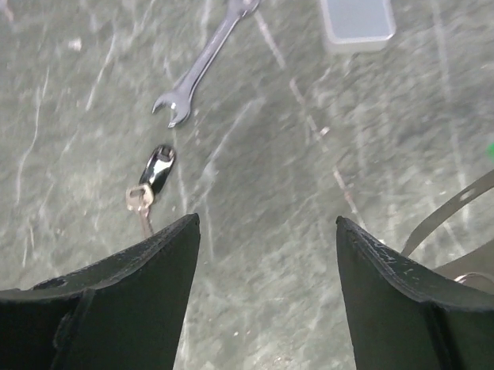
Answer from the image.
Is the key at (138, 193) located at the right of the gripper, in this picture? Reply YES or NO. NO
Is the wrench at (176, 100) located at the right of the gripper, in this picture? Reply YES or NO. NO
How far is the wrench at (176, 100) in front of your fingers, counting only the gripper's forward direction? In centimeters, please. 18.8
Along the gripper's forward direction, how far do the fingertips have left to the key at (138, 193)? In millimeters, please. 107
